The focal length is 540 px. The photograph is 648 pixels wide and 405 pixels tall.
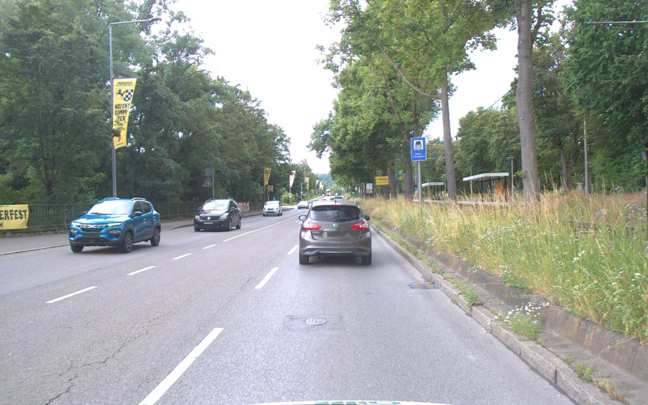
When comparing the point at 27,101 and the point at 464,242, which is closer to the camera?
the point at 464,242

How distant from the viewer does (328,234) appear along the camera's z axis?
41.0ft

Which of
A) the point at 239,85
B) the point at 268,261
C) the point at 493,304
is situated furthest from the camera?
the point at 239,85

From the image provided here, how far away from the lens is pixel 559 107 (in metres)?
41.9

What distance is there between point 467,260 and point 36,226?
21296 millimetres

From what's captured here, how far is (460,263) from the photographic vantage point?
1044 cm

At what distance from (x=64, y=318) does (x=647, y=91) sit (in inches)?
1144

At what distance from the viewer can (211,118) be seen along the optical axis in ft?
161

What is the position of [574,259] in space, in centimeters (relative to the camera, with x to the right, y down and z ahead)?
(277, 65, 616)

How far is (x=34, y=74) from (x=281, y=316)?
22150 mm

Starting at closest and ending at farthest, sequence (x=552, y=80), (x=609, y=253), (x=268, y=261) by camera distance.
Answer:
(x=609, y=253) → (x=268, y=261) → (x=552, y=80)

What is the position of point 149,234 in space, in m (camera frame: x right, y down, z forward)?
(-5.62, 1.06, 17.05)

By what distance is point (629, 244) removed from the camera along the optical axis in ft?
17.3

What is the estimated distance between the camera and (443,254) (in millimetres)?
11310

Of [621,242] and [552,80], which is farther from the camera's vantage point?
[552,80]

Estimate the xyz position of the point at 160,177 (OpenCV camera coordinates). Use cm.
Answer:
(-1233, -150, 3969)

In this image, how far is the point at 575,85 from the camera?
33.4 metres

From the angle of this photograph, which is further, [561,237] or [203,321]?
[561,237]

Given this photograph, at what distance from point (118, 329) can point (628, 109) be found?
3013cm

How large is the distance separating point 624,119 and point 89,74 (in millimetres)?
27675

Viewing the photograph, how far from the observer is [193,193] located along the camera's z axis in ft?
149

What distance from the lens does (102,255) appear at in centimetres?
1481

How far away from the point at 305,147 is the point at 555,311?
46.5 m
